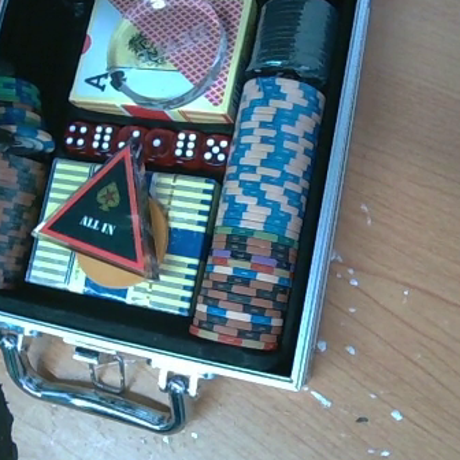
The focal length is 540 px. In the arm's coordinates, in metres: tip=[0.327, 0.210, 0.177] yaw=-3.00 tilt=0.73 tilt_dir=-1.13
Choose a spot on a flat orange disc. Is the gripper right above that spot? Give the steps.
Flat orange disc: at (108, 275)
Going straight down, the gripper lands at: (341, 364)
Gap right in the picture: about -0.102 m
Gap up in the picture: about 0.042 m
Picture right, in the arm's axes = (cos(yaw), sin(yaw)) = (cos(-3.00), sin(-3.00)) = (-0.990, -0.141)
Picture up, in the arm's axes = (-sin(yaw), cos(yaw)) = (0.141, -0.990)
Move = gap right * picture right + gap up * picture up = -0.102 * (-0.990, -0.141) + 0.042 * (0.141, -0.990) = (0.107, -0.027) m
Target = tip + move = (0.327, 0.210) + (0.107, -0.027) = (0.434, 0.183) m
Distance to move = sqrt(0.107^2 + (-0.027)^2) = 0.110 m
Lined up (within 0.02 m)? 0.110 >= 0.02, so no
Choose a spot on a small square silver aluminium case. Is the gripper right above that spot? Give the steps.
Small square silver aluminium case: at (337, 174)
Going straight down, the gripper lands at: (341, 364)
Gap right in the picture: about 0.006 m
Gap up in the picture: about 0.082 m
Picture right, in the arm's axes = (cos(yaw), sin(yaw)) = (cos(-3.00), sin(-3.00)) = (-0.990, -0.141)
Picture up, in the arm's axes = (-sin(yaw), cos(yaw)) = (0.141, -0.990)
Move = gap right * picture right + gap up * picture up = 0.006 * (-0.990, -0.141) + 0.082 * (0.141, -0.990) = (0.006, -0.082) m
Target = tip + move = (0.327, 0.210) + (0.006, -0.082) = (0.333, 0.128) m
Distance to move = sqrt(0.006^2 + (-0.082)^2) = 0.082 m
Lined up (within 0.02 m)? 0.082 >= 0.02, so no
